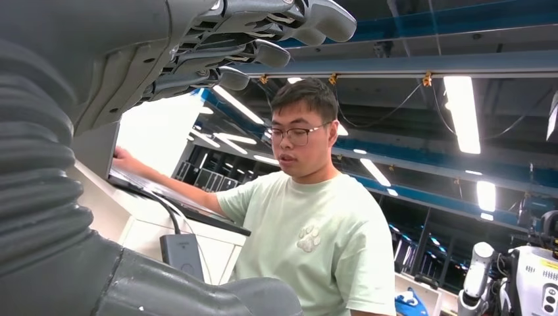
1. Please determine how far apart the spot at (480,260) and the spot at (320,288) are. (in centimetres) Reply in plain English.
Close to 129.7 cm.
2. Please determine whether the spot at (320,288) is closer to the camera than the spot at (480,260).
yes
